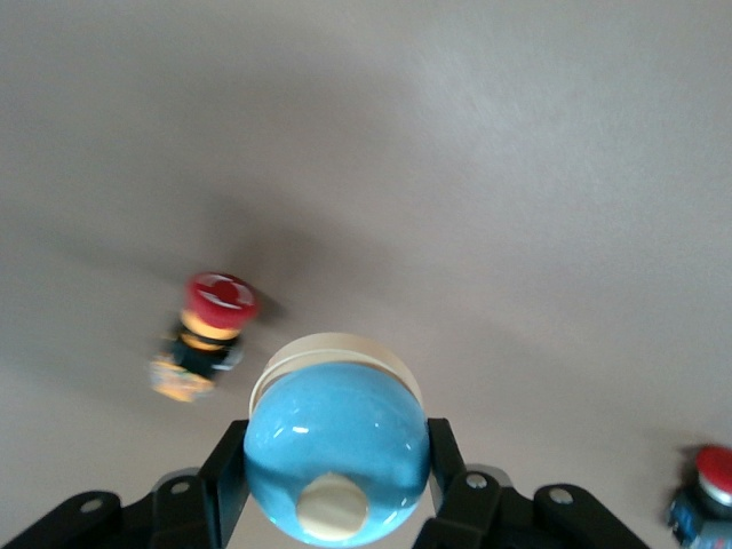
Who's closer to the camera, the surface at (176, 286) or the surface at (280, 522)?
The surface at (280, 522)
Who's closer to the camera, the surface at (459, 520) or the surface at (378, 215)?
The surface at (459, 520)
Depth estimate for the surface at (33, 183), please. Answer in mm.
247 millimeters
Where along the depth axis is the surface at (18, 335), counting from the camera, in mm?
284 millimeters
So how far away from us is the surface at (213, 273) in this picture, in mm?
257 millimeters
